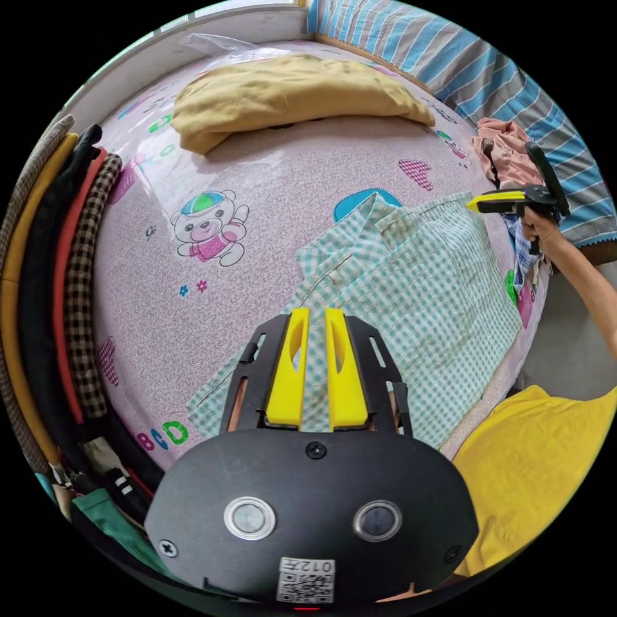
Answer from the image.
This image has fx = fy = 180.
Need depth of the point at (x=228, y=250) from the camera. -> About 0.289 m from the camera.
what depth is the point at (x=424, y=279) at -> That's 0.283 m.
How far from the camera would you say the point at (x=185, y=188) is? -> Somewhere near 0.284 m.
